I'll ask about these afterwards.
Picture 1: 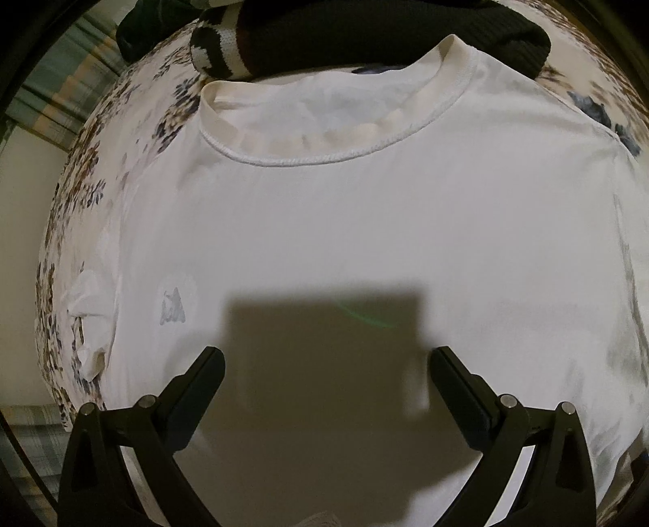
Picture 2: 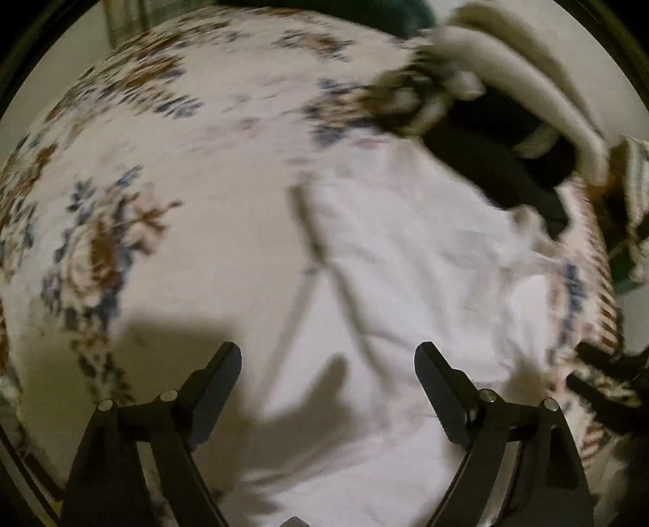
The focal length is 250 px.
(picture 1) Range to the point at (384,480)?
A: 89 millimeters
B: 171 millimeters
A: 89 millimeters
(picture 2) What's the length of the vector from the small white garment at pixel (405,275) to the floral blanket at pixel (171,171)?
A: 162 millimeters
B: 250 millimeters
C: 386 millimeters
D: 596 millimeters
B: 250 millimeters
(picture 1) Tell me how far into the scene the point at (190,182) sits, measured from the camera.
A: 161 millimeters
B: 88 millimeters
A: 161 millimeters
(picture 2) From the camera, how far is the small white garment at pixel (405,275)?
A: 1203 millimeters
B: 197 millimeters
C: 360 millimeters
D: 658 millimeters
B: 197 millimeters
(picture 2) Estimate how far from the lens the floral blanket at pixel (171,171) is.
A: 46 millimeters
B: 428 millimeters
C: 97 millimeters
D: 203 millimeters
D: 203 millimeters
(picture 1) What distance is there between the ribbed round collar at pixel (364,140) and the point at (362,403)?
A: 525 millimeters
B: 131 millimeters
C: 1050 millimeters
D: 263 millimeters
B: 131 millimeters
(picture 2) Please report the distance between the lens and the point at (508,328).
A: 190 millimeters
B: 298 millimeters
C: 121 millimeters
A: 190 millimeters
